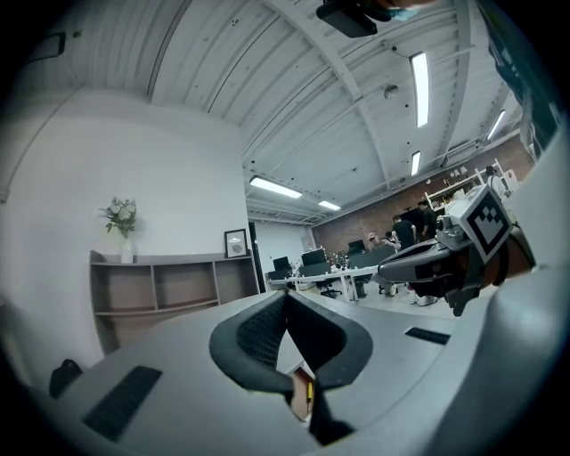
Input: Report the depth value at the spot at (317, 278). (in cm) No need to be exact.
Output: About 290 cm
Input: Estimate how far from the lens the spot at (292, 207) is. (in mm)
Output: About 4357 mm
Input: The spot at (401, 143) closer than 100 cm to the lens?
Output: No
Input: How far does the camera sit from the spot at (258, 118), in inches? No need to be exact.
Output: About 62 in
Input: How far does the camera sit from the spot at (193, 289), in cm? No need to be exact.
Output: About 65 cm
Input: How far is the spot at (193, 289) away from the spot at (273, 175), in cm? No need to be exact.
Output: About 266 cm
